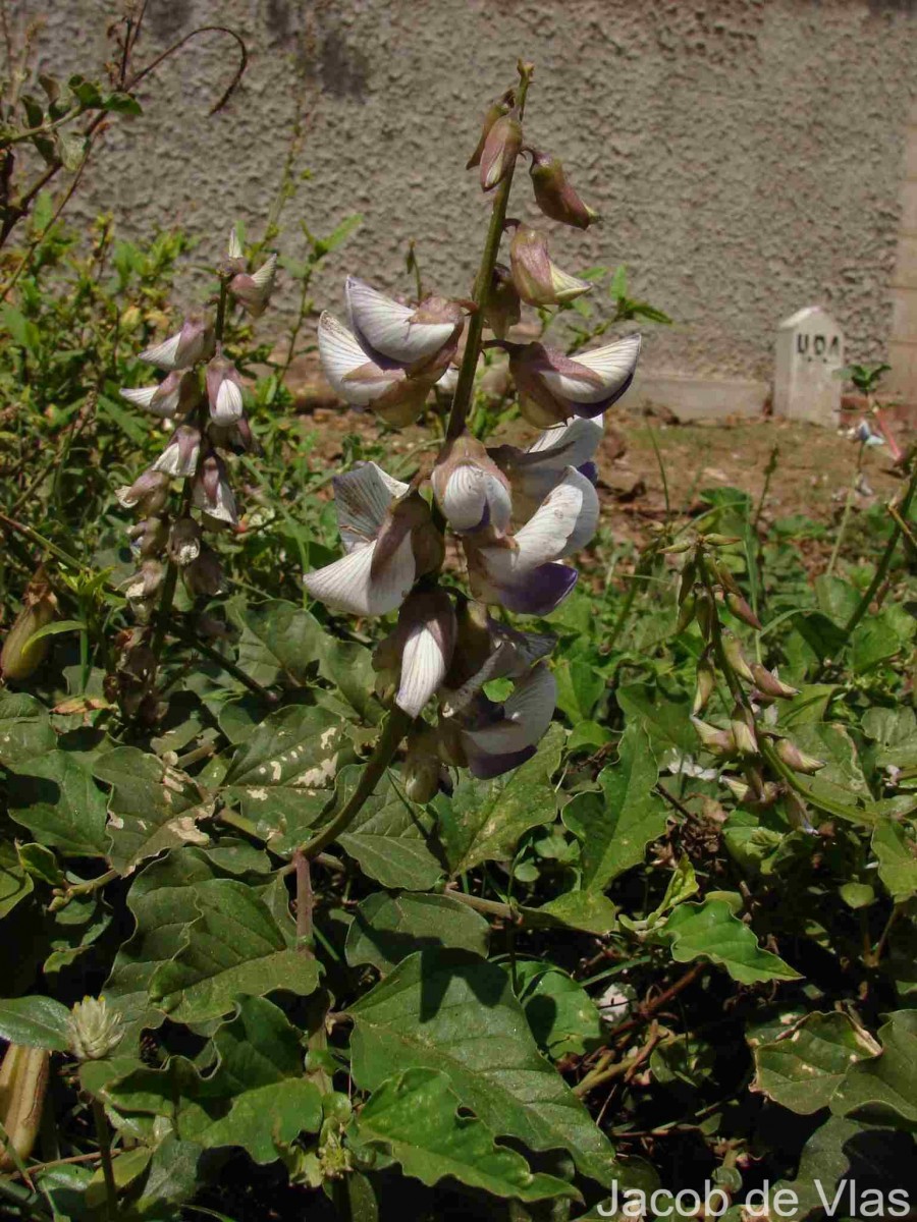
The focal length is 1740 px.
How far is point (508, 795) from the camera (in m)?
0.39
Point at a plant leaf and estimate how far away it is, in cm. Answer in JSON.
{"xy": [475, 1053], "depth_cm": 33.2}
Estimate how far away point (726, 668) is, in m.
0.37
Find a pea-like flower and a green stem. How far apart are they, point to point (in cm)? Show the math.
Pea-like flower: at (377, 544), depth ≈ 31.0 cm
Green stem: at (483, 283), depth ≈ 31.0 cm
Gap in the image plane ≈ 5.0 cm
Depth gap = 31.0 - 31.0 = 0.0 cm
Distance = √(gap in the image plane² + depth gap²) = √(5.0² + 0.0²) = 5.0 cm
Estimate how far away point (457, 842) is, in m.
0.38
